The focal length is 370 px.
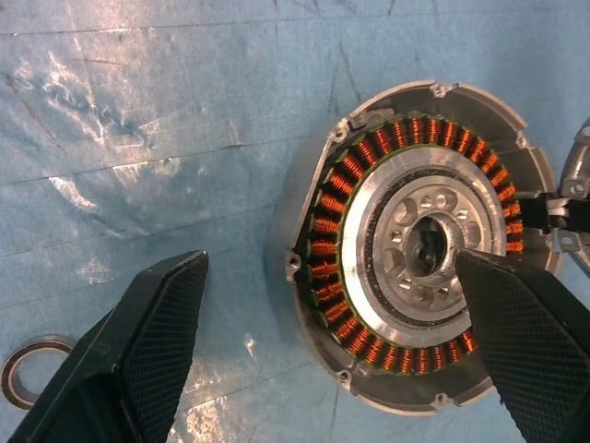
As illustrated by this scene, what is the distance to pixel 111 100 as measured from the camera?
4.10 inches

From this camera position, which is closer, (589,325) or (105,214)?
(589,325)

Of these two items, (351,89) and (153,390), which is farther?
(351,89)

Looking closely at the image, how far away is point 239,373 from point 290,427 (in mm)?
31

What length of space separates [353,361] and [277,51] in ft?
0.347

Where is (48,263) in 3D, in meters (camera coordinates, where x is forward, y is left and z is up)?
(0.100, 0.066, -0.011)

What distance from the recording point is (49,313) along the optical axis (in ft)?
0.328

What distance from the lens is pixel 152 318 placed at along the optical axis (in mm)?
66

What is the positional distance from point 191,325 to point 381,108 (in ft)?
0.283

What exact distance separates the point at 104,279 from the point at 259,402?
0.222ft

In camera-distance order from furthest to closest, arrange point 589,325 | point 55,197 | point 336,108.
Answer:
point 336,108
point 55,197
point 589,325

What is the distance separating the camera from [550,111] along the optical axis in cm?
17.6

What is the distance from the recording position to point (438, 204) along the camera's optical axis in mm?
118

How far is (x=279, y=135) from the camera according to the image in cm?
12.4

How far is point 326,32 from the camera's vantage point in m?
0.129

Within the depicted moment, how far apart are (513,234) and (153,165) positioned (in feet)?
0.412

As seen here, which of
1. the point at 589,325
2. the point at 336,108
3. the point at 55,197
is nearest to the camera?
the point at 589,325

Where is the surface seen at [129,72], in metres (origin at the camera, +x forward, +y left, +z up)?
(0.106, 0.047, 0.044)

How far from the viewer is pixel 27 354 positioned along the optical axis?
0.097m

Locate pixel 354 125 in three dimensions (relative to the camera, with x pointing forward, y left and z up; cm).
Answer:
(11.0, -2.0, 2.9)

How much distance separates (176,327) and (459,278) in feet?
0.240

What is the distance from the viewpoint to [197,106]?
4.47 inches

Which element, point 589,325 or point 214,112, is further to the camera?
point 214,112
